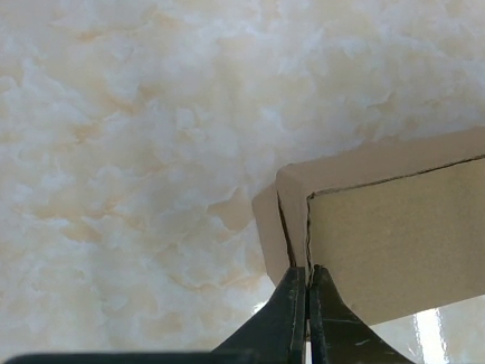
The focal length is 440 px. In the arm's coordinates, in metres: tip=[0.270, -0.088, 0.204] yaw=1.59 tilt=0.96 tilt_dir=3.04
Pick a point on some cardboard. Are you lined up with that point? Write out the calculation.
Cardboard: at (420, 224)
Going straight down, the gripper lands at: (271, 266)
Error right in the image ~ 0.044 m
Error up in the image ~ 0.019 m
Image right, in the arm's axes = (cos(yaw), sin(yaw)) = (cos(1.59), sin(1.59)) = (-0.019, 1.000)
Image up, in the arm's axes = (-sin(yaw), cos(yaw)) = (-1.000, -0.019)
Move = error right * image right + error up * image up = 0.044 * (-0.019, 1.000) + 0.019 * (-1.000, -0.019) = (-0.020, 0.044) m
Target = tip + move = (0.270, -0.088) + (-0.020, 0.044) = (0.250, -0.044) m
Distance to move = sqrt((-0.020)**2 + 0.044**2) = 0.048 m
Lined up (within 0.02 m)? 0.048 >= 0.02, so no
